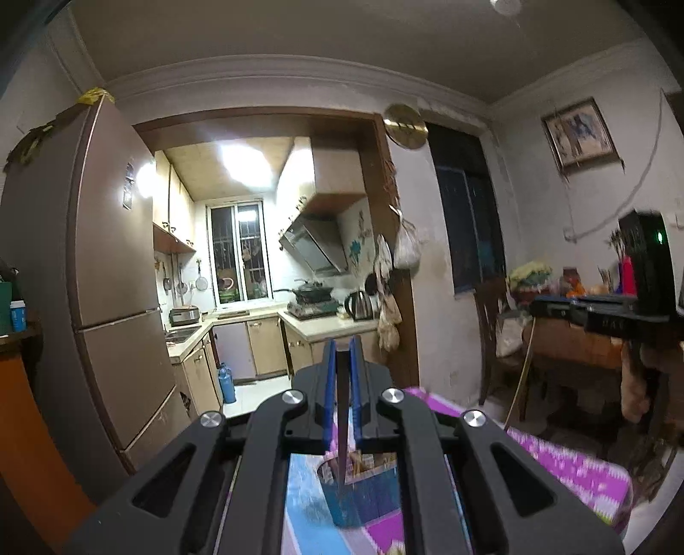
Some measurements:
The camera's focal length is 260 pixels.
In camera coordinates, the spot at (x=411, y=318) has a depth of 1.51 m.
Relative to the camera, the spot at (x=545, y=140) sits at a depth of 1.44 m.
The real-world distance between the spot at (x=371, y=137) and the spot at (x=411, y=318) is approximately 1.17 m.
Along the camera's viewing axis, the spot at (x=538, y=422) is 1.20 m out.
The photo places the spot at (x=371, y=137) at a depth of 1.51 m.
Of the spot at (x=321, y=143) and the spot at (x=255, y=75), the lower depth value goes to the spot at (x=255, y=75).
